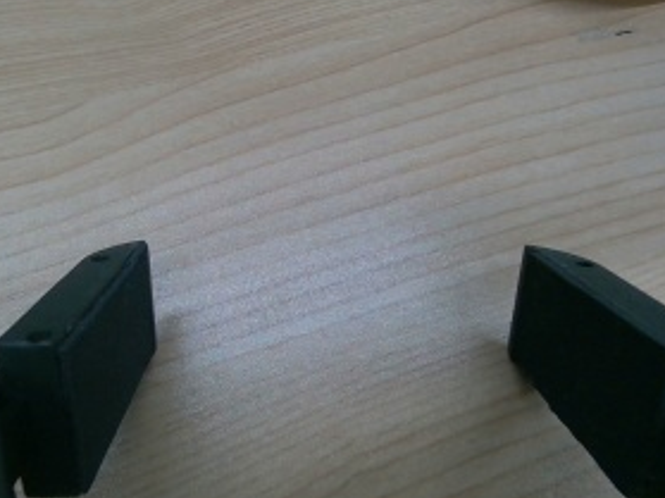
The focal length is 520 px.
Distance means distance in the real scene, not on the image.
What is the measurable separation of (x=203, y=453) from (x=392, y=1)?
0.461ft

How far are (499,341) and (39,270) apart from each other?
104 mm

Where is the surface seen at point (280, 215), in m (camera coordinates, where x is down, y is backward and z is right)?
(-0.008, -0.124, -0.013)

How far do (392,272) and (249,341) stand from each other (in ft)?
0.118

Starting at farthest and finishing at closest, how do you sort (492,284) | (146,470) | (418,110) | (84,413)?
(418,110) → (492,284) → (146,470) → (84,413)

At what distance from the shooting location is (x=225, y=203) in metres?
0.125

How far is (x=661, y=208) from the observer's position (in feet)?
0.440

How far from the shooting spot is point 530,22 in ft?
0.533

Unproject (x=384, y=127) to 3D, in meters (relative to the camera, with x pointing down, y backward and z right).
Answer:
(-0.032, -0.139, 0.014)

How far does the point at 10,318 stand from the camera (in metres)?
0.107

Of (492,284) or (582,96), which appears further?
(582,96)

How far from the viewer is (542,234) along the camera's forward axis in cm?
12.8

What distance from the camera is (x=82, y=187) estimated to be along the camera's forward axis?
123mm

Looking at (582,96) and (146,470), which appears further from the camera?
(582,96)

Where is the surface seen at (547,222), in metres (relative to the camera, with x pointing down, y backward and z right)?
(-0.006, -0.130, 0.051)

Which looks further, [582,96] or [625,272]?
[582,96]

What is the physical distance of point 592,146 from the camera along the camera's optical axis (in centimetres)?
14.2

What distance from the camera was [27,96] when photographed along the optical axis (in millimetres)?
135

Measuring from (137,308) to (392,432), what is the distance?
0.056 metres

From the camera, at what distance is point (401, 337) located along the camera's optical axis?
0.372 ft

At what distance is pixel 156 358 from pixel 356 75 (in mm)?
94

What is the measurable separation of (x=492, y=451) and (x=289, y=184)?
0.074 meters

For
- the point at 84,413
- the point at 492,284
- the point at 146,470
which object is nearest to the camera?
the point at 84,413
